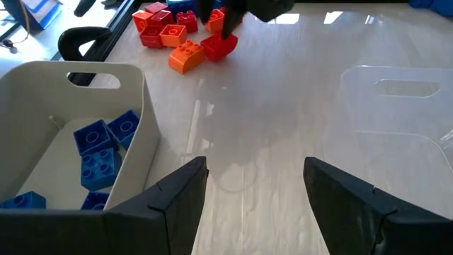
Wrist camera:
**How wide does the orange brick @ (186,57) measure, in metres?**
I'd say 0.049 metres.

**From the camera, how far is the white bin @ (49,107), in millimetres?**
It's about 254 millimetres away.

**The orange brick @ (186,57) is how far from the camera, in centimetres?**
Close to 32.1 centimetres.

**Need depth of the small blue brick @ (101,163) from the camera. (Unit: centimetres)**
Approximately 22.2 centimetres.

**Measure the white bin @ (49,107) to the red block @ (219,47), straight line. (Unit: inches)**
roughly 8.8 inches

